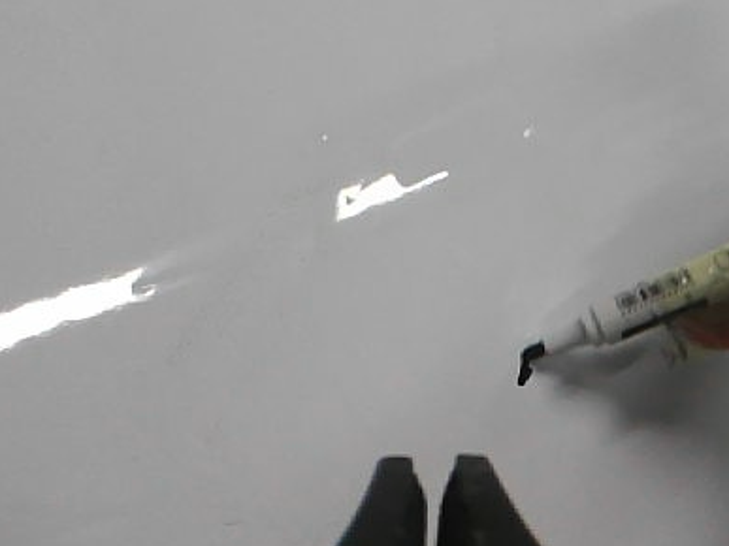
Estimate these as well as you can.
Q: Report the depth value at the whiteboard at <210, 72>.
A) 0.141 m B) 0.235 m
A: B
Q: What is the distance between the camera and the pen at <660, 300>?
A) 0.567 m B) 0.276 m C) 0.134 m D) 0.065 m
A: B
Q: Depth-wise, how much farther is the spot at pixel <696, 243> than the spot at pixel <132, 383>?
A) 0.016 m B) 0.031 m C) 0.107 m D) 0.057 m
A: C
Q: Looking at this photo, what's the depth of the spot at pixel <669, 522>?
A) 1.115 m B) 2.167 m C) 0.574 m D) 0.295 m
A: D
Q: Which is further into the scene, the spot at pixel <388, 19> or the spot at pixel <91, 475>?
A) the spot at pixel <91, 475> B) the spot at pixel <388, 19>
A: B
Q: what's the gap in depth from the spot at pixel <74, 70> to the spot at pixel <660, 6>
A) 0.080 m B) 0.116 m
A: B
